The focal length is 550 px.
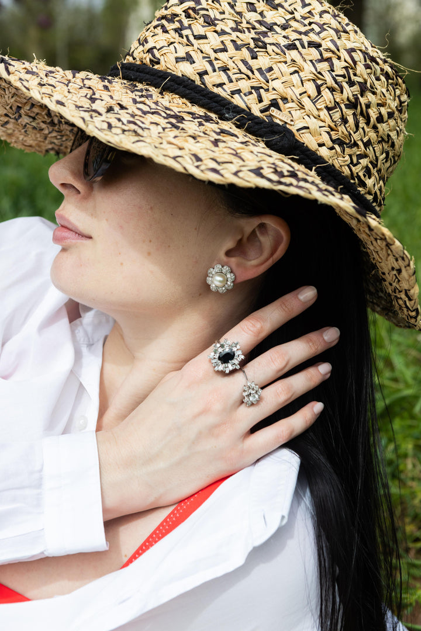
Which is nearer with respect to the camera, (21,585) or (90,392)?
(21,585)

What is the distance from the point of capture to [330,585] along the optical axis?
1.58 meters

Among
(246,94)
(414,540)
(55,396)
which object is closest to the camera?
(246,94)

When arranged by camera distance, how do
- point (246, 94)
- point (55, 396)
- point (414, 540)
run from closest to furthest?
point (246, 94) < point (55, 396) < point (414, 540)

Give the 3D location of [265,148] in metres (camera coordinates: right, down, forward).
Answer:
(0.14, -0.41, 1.37)

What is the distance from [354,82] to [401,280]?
1.79ft

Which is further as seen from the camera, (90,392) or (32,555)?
(90,392)

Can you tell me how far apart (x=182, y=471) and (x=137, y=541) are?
260 mm

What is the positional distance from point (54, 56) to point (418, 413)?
1561cm

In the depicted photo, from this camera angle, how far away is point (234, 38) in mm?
1464

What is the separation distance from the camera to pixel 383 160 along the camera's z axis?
164 cm

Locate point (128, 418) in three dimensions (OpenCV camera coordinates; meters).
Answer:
(-0.25, 0.32, 1.70)

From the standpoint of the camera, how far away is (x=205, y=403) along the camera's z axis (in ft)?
5.21

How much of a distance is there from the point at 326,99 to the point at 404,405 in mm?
2162

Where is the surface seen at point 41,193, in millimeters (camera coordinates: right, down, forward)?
(-1368, -988, 4496)

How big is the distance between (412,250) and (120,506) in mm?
3426

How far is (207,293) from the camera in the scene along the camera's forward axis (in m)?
1.72

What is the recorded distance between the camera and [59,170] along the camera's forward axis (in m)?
1.70

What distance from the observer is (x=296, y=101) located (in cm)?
143

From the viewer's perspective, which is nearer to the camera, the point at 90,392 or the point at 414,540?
the point at 90,392

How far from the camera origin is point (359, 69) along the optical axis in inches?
58.8

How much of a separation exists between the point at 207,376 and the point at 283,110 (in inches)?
30.0

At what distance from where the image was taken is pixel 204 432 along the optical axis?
5.16 feet
